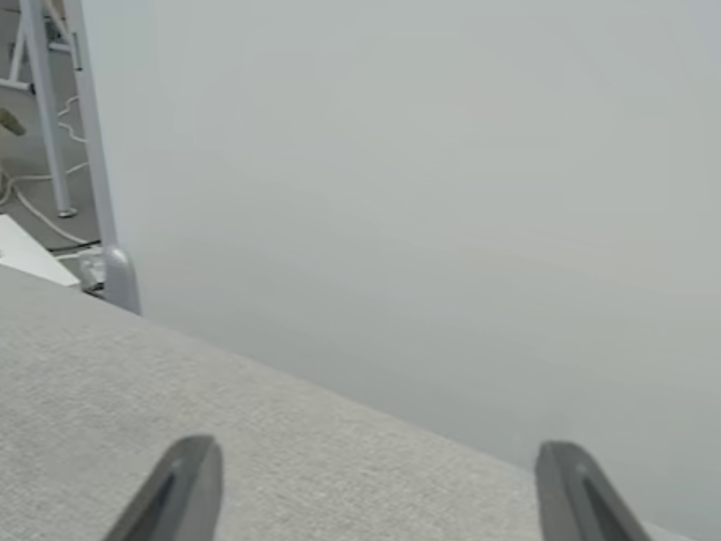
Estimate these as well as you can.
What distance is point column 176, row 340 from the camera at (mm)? 501 mm
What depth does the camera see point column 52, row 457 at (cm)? 36 cm
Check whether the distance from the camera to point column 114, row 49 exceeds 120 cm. no
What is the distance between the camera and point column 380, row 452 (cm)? 39 cm
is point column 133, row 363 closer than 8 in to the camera no
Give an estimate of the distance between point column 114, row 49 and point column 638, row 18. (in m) 0.48 m
